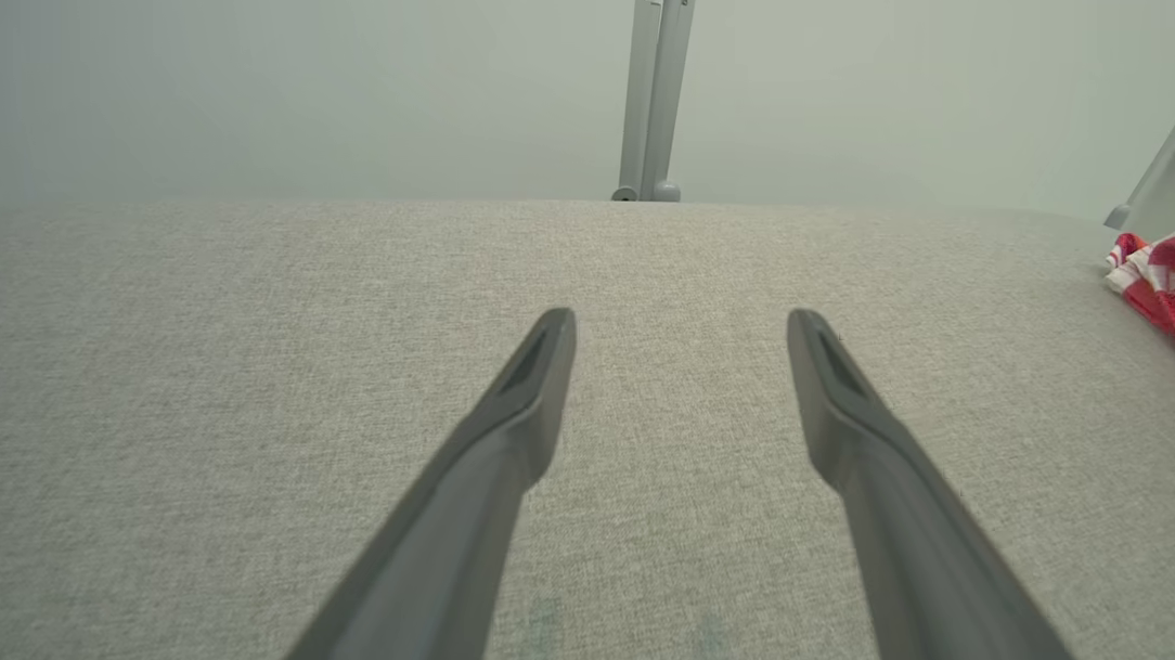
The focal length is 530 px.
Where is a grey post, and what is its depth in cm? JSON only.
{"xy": [656, 54], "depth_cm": 63.9}
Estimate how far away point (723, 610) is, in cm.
15.4
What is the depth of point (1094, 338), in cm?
30.9
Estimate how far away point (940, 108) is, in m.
0.786
